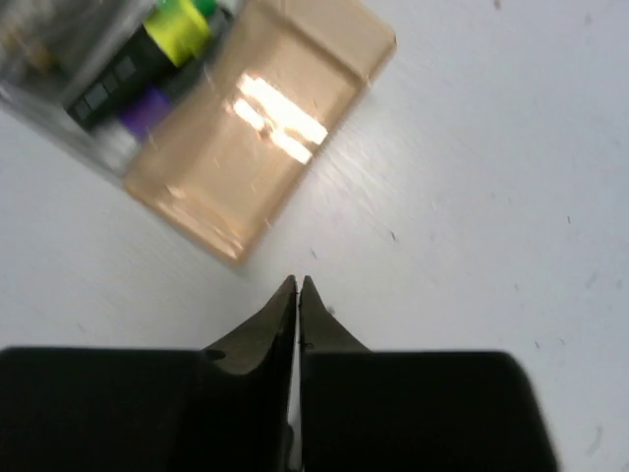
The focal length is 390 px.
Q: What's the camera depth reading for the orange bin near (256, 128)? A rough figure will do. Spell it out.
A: two hundred eighty millimetres
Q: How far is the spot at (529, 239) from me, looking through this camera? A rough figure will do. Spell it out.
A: three hundred four millimetres
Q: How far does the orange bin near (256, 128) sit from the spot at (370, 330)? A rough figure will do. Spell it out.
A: one hundred seventy-five millimetres
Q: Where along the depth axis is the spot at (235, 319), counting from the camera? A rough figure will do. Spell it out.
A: two hundred eighty-nine millimetres
